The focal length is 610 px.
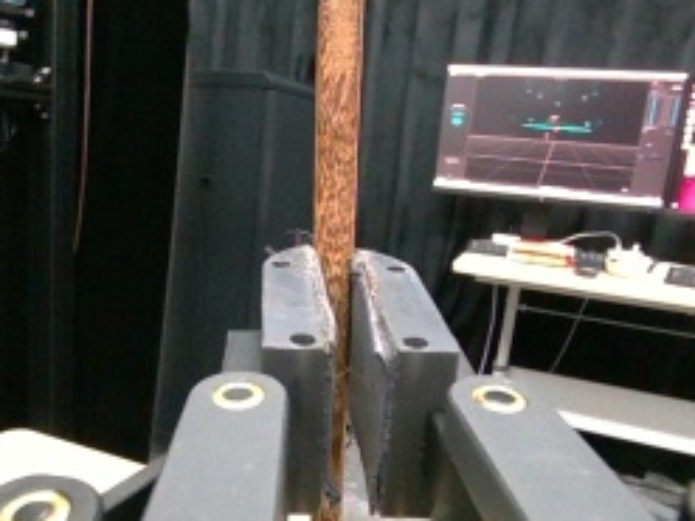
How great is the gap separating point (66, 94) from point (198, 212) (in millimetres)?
431

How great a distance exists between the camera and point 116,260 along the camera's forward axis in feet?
4.78

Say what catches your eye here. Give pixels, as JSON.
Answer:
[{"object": "dark wooden chopstick", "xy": [336, 156]}]

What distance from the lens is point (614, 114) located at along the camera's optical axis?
1.68 metres

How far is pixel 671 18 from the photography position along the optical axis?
1814mm

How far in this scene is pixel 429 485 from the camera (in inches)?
3.24

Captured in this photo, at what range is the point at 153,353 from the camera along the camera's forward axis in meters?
1.48

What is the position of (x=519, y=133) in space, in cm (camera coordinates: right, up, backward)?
(46.3, 34.5, -174.3)

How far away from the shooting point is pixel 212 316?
1.62 metres

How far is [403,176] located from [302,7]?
2.249 ft

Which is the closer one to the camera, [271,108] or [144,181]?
[144,181]

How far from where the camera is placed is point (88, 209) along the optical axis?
1453 millimetres

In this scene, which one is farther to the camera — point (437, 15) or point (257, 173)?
point (437, 15)

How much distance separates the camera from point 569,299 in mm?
1921

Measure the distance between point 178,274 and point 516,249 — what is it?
0.88 m

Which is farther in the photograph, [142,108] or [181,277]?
[181,277]

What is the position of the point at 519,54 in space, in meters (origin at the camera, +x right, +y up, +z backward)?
(0.513, 0.622, -1.939)

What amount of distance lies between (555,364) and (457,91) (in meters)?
0.89
